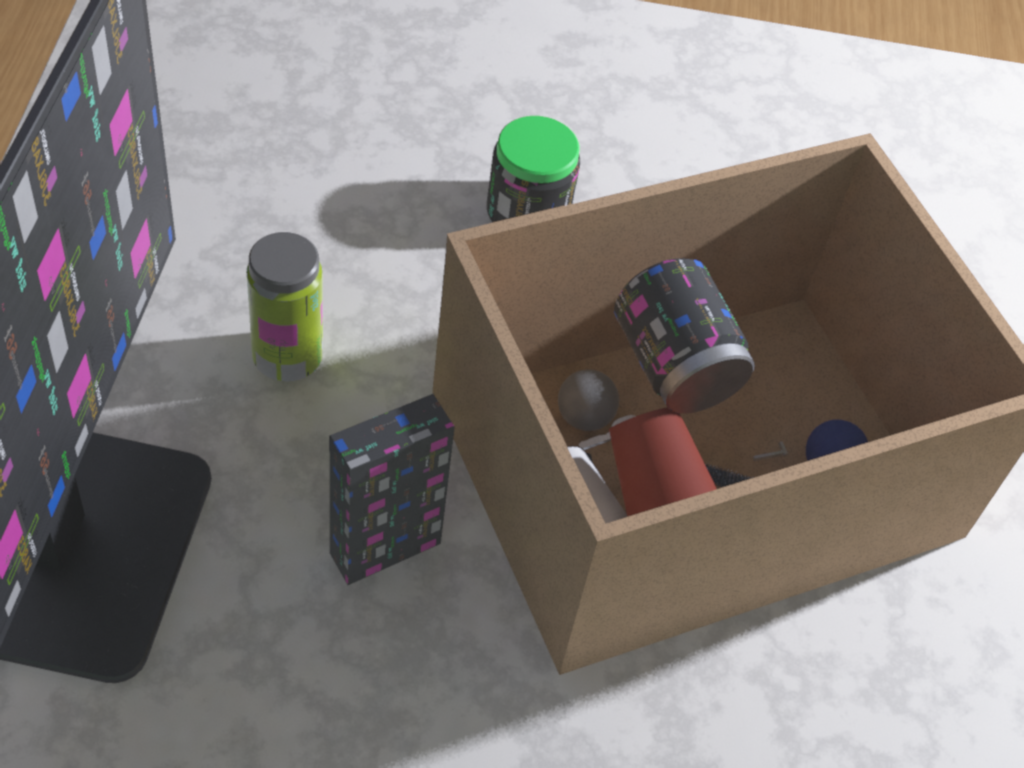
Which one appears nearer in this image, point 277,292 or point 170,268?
point 277,292

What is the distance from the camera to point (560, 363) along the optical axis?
141.8 centimetres

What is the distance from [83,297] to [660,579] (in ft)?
1.59

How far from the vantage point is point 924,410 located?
52.98 inches

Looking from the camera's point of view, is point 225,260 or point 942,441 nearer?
point 942,441

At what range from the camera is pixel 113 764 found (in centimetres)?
115.9

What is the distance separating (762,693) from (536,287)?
1.281 feet

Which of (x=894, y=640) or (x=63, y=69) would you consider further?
(x=894, y=640)

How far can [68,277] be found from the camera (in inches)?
42.41

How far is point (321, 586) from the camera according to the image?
1.26m

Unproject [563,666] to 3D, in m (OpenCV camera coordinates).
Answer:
(0.042, 0.229, 1.227)

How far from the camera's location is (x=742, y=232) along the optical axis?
53.54 inches

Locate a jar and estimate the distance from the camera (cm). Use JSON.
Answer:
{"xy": [285, 306], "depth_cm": 128.9}

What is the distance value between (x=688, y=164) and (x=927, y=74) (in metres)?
0.33

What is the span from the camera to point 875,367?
140.5cm

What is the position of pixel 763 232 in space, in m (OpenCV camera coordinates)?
(0.229, -0.138, 1.373)

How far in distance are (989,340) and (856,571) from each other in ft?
0.77

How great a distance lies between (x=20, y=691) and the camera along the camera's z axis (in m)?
1.19
